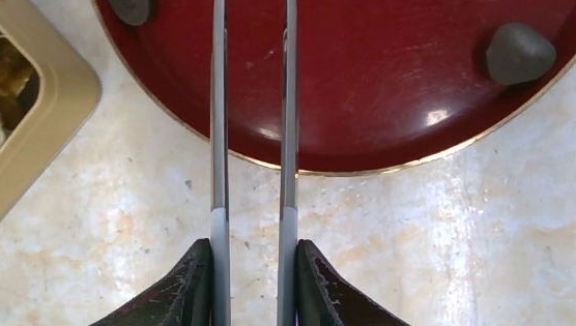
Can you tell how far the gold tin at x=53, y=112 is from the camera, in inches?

10.2

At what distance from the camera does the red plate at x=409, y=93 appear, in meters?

0.270

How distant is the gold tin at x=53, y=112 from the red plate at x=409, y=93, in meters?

0.211

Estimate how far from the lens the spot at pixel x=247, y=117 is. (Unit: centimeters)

28.4

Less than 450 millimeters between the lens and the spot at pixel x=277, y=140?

Yes

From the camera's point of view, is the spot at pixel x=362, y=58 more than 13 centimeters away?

Yes

